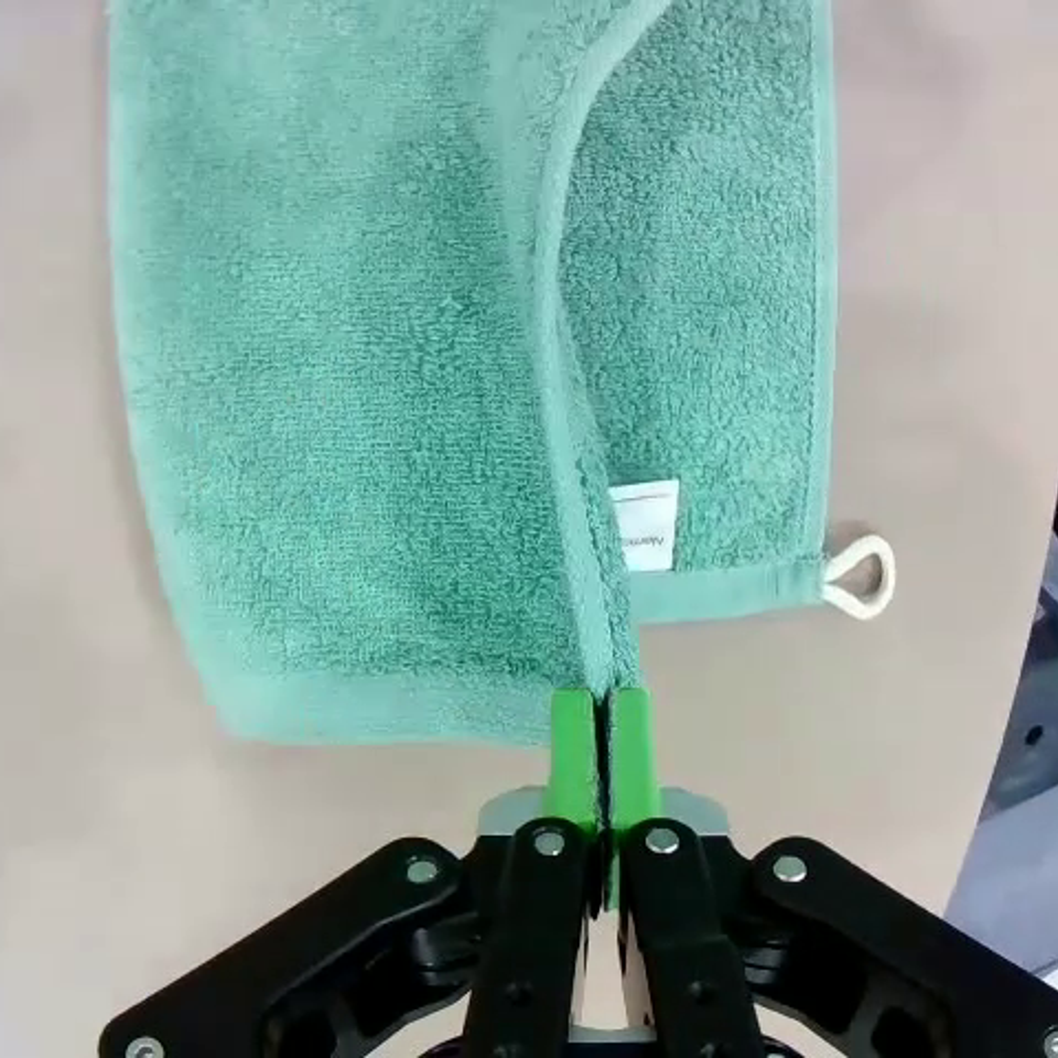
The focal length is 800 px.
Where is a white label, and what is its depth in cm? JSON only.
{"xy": [644, 505], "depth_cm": 22.7}
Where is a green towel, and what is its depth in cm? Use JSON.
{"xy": [395, 384], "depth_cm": 20.1}
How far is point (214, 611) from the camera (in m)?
0.216
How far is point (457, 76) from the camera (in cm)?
17.3
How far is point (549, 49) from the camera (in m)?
0.170
